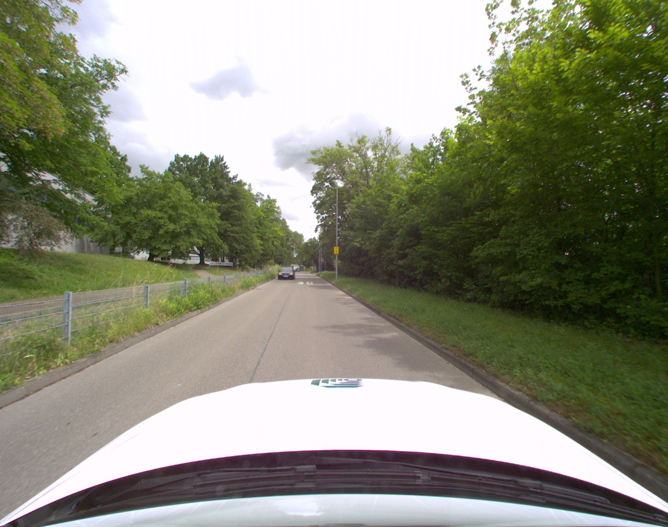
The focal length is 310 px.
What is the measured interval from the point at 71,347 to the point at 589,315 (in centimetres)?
906

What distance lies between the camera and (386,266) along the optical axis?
17.4m

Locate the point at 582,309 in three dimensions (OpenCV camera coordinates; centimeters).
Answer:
(510, 93, 645)

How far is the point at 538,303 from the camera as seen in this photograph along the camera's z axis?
21.8 feet

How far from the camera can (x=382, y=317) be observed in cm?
887

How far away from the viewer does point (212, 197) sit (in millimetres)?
48607

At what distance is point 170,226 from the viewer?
33253mm

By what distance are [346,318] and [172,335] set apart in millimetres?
4314

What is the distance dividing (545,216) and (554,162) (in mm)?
1517

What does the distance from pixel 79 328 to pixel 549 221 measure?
358 inches

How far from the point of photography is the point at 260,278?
25.4 m

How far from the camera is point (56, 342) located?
15.0 feet

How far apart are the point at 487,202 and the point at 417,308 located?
3.99 meters

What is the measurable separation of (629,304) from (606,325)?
1.18m

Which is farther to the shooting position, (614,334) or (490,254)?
(490,254)

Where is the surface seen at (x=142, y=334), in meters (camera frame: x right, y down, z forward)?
(-3.94, 1.43, 6.43)

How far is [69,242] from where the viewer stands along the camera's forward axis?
12.9 meters

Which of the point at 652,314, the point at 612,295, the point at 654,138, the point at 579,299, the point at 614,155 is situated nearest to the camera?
the point at 654,138

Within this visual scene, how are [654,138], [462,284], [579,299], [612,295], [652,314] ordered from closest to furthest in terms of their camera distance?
[654,138], [652,314], [579,299], [612,295], [462,284]

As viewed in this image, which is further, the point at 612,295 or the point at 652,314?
the point at 612,295

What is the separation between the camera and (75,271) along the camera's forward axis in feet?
56.7

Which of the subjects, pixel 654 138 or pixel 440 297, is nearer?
pixel 654 138

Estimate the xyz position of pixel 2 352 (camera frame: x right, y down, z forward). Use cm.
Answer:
(-421, 112, 397)
